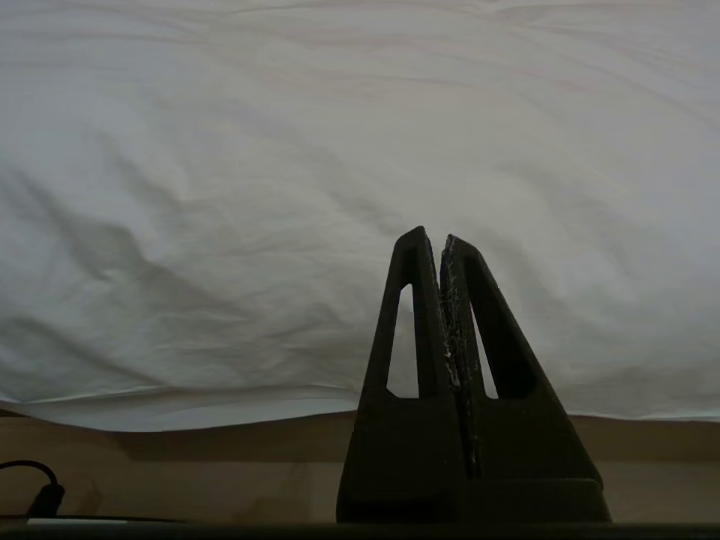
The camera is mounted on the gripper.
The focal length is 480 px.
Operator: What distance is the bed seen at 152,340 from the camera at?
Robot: It's 0.406 m away.
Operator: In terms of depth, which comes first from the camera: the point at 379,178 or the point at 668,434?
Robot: The point at 379,178 is nearer.
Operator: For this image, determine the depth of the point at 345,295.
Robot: Somewhere near 0.347 m.
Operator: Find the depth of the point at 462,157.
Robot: It's roughly 0.361 m from the lens.
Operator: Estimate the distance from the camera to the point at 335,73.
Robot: Roughly 0.411 m from the viewpoint.
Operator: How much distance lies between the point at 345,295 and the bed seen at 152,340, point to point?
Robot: My estimate is 0.172 m.
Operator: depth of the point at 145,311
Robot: It's about 0.395 m away.
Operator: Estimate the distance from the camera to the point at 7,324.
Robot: The camera is 0.388 m from the point at 7,324.
